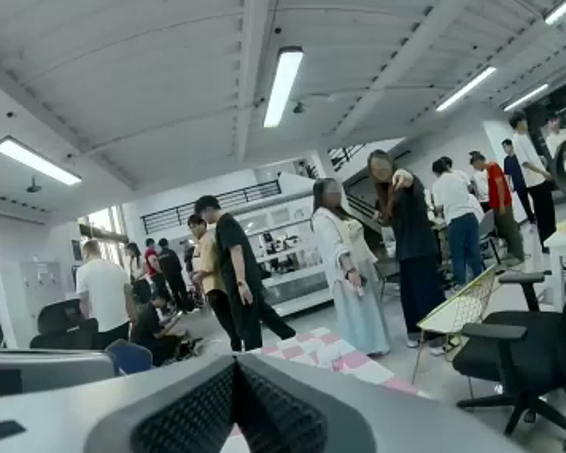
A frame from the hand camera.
**Work out how far the spot at pixel (x=185, y=150) is from the spot at pixel (x=191, y=353). In metres, please.**
Approx. 2.86 m

**Could you figure out which of the spot at pixel (x=382, y=123) and the spot at pixel (x=191, y=353) is farther away?**
The spot at pixel (x=382, y=123)

**How far is the spot at pixel (x=318, y=213) from me, looking through this camera? In metres, please.**
Approx. 1.88 m

**Which one is deeper in the image, the spot at pixel (x=142, y=139) or the spot at pixel (x=185, y=150)?**
The spot at pixel (x=185, y=150)

**How far into the scene is the spot at pixel (x=40, y=83), counting from the camera? In metres, please.**
Approx. 1.18 m

**Determine whether the spot at pixel (x=161, y=326) is located at a distance greater than 4 m from the camera.**
Nope

**From the spot at pixel (x=161, y=326), how far is the spot at pixel (x=142, y=139)? In metres, please.**
Approx. 2.43 m

